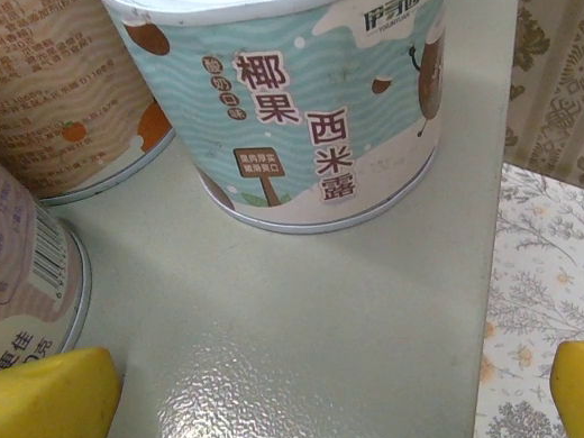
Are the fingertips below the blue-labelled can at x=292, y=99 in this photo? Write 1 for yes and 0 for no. 1.
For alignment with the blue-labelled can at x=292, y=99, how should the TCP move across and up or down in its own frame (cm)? Left: 0.8 cm / up: 5.4 cm.
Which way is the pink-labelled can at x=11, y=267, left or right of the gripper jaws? Left.
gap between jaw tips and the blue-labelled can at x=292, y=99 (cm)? About 5.6 cm.
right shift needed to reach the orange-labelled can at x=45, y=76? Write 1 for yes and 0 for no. 0
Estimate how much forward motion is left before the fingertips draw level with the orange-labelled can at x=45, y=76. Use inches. About 1.4 in.
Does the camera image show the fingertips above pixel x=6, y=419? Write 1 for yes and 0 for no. 1.
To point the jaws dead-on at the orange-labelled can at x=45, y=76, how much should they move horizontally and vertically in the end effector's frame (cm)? Left: 6.8 cm / up: 5.5 cm.
